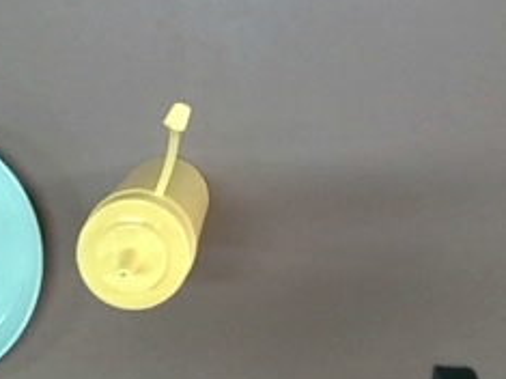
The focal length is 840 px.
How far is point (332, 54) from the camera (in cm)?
60.4
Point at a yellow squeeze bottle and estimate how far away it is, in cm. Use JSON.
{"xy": [136, 250], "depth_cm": 43.8}
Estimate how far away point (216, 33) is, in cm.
60.4
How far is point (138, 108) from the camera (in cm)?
60.8
